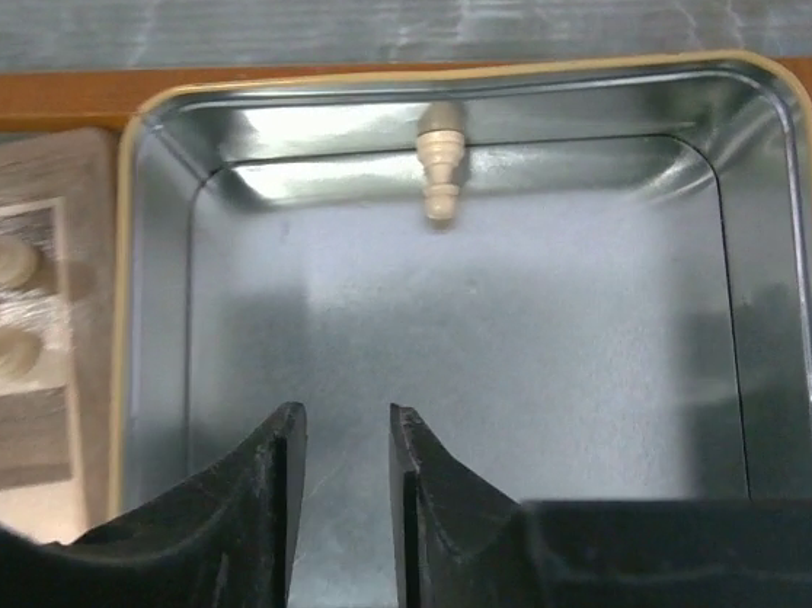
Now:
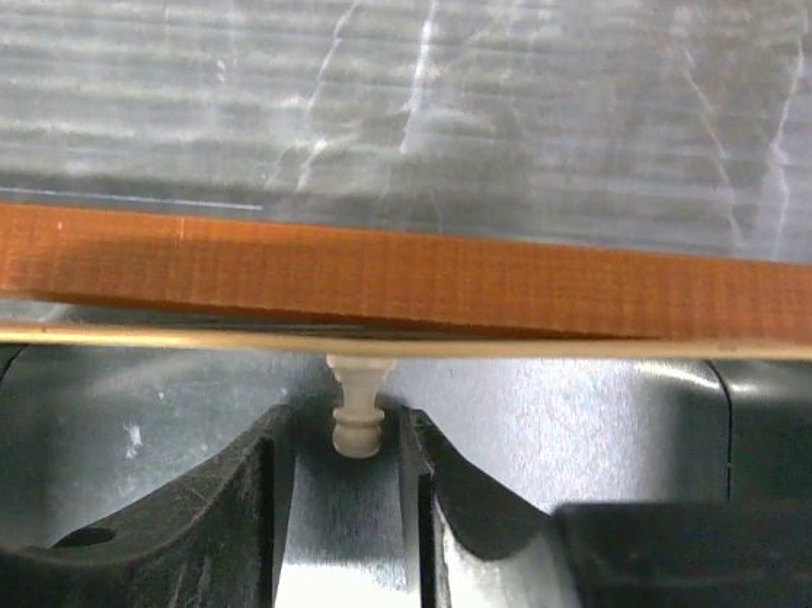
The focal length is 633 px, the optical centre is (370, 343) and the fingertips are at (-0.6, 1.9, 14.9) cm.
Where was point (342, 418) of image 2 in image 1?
[430, 191]
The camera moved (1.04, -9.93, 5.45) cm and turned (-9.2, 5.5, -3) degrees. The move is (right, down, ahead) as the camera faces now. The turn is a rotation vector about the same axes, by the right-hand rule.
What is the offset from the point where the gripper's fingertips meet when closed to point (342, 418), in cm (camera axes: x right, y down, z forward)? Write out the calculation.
In image 1: (430, 191)
Lens distortion: small
Corrected for the turn = (430, 191) rotated by (9.2, -5.5, 3) degrees = (382, 81)
Shift in y = 81 - 418 = -337 px
Pixels from centre = 81 - 343 = -262 px
Depth = (focal length * move down - pixels from centre * move ahead) / shift = (633 * (-9.93) - (-262) * 5.45) / (-337) = (-6285.69 - (-1427.9)) / (-337) = -4857.79 / (-337) = 14.4 cm
Right of the camera = (x - centre x) * depth / focal length = (342 - 370) * 14.4 / 633 = -0.6 cm
Down from the camera = (y - centre y) * depth / focal length = (418 - 343) * 14.4 / 633 = 1.7 cm
Offset = (right, down, depth) - fingertips = (-0.6, 1.7, 14.4) - (-0.6, 1.9, 14.9) = (0.0, -0.2, -0.5) cm
Between the fingers? yes
